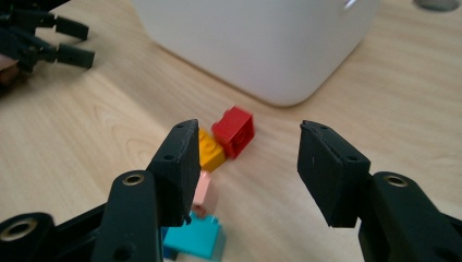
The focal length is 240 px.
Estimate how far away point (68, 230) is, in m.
0.061
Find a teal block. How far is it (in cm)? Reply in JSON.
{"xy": [197, 239], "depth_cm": 14.4}
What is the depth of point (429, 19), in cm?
28.0
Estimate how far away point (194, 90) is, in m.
0.267
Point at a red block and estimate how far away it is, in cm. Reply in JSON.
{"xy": [233, 131], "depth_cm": 18.7}
